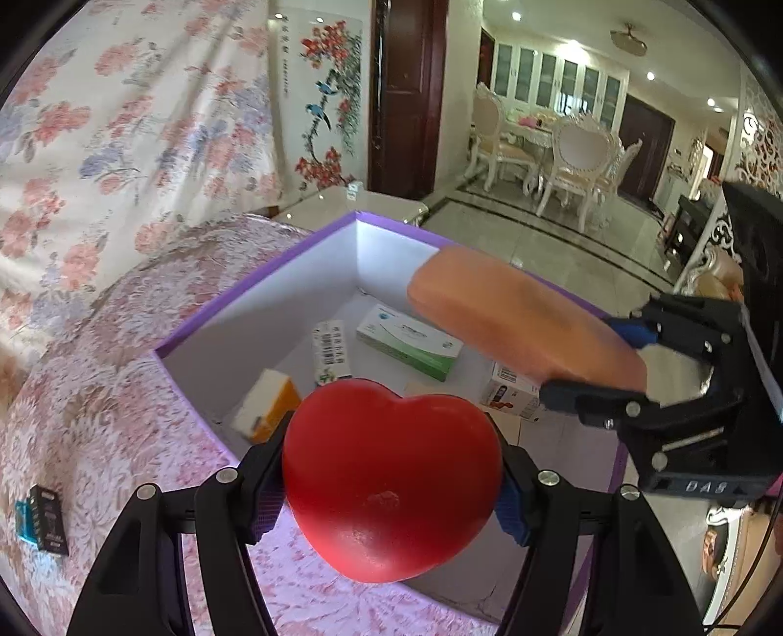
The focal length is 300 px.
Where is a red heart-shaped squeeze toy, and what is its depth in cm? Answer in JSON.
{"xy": [391, 474], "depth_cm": 6.4}
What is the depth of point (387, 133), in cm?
146.0
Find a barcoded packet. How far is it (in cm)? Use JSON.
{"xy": [330, 350], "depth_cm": 27.9}
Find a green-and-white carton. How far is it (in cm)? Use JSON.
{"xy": [408, 340], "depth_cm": 30.2}
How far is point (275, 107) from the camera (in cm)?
75.9
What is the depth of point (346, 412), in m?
0.076
